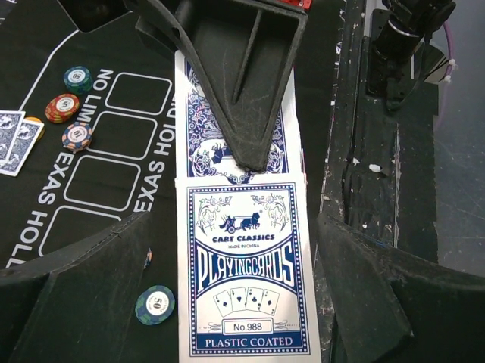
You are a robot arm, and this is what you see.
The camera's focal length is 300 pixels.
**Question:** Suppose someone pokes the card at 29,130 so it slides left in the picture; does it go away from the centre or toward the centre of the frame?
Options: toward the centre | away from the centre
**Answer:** away from the centre

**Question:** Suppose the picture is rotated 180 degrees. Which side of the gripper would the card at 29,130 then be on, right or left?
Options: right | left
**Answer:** right

